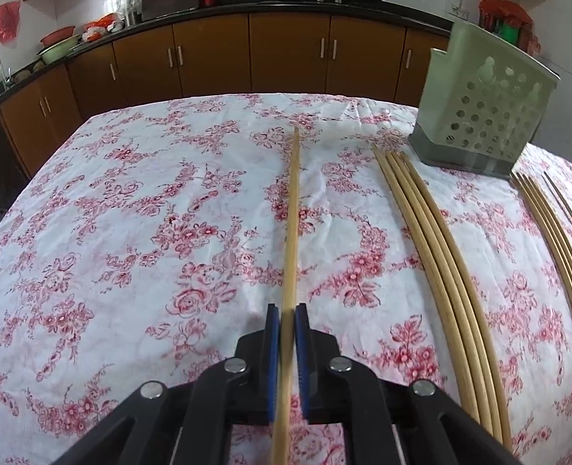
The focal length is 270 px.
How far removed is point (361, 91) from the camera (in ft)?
3.99

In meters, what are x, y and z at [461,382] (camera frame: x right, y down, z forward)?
(0.088, 0.073, 0.098)

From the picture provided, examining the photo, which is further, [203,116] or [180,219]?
[203,116]

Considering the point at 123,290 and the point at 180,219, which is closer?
the point at 123,290

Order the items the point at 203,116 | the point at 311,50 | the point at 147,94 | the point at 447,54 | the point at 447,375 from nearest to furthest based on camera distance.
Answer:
the point at 447,375
the point at 447,54
the point at 203,116
the point at 311,50
the point at 147,94

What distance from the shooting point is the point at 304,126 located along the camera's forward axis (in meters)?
0.26

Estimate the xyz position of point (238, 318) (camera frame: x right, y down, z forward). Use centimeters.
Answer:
(-2.3, 4.2, 12.6)

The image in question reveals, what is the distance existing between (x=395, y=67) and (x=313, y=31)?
44.1cm

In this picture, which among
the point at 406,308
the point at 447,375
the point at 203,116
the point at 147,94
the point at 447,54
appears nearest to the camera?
the point at 447,375

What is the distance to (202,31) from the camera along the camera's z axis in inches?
38.52

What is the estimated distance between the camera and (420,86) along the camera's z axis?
115.1cm

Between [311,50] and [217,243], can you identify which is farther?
[311,50]

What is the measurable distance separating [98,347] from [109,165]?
0.18 meters

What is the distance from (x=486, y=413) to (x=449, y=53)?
0.25m

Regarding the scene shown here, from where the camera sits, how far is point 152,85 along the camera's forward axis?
1.17m

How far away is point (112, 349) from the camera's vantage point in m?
0.11

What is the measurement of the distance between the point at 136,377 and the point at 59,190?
8.47 inches

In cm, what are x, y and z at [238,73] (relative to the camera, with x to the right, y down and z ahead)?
(-23.1, -79.1, 116.4)

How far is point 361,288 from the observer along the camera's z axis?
0.14m

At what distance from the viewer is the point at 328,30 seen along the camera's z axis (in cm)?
98.6

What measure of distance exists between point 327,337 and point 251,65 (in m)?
1.36

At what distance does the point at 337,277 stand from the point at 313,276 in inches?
0.52

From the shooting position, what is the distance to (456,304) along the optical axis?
125 mm
